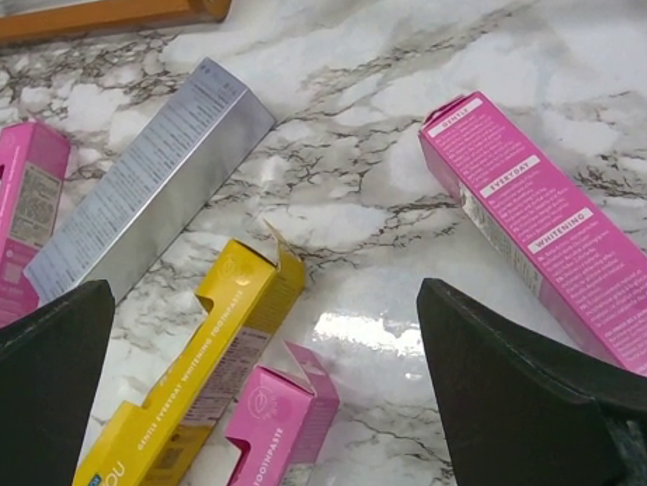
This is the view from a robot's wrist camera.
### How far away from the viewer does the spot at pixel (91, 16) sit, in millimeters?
Maybe 390 mm.

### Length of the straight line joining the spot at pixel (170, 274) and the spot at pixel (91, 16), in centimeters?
21.5 cm or so.

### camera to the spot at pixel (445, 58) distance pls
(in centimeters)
Somewhere near 30.3 cm.

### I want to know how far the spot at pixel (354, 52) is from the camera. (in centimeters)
Roughly 32.5 cm from the viewpoint.

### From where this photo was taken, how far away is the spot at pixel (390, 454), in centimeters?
Approximately 25.1 cm.

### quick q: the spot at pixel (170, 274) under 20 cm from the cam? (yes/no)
no

